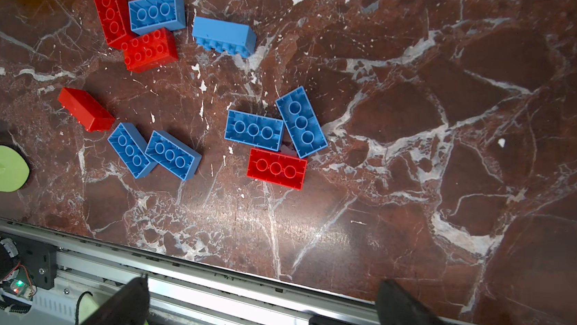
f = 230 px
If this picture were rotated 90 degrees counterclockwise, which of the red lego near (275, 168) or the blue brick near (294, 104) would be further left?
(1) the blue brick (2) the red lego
1

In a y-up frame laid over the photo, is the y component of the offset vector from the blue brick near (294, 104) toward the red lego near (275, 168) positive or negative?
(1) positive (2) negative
2

